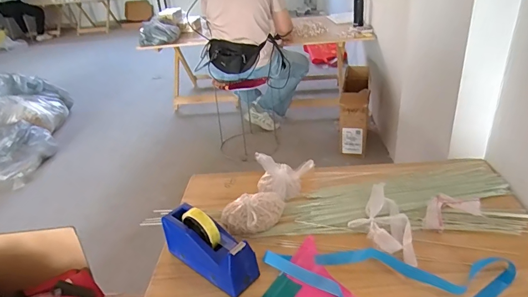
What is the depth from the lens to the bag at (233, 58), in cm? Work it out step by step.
Edge pixels: (207, 43), (264, 45)
True size across the view ≈ 29.1 cm
Size in pixels = sqrt((264 - 207)^2 + (45 - 43)^2) = 57 px
Focal length ≈ 380 px
Depth = focal length * true size / size in pixels = 380 * 29.1 / 57 = 194.0 cm
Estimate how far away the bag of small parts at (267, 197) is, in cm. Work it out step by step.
Edge pixels: (220, 222), (313, 161)
True size across the view ≈ 26.9 cm
Size in pixels = sqrt((313 - 220)^2 + (222 - 161)^2) = 111 px
Depth = focal length * true size / size in pixels = 380 * 26.9 / 111 = 92.1 cm
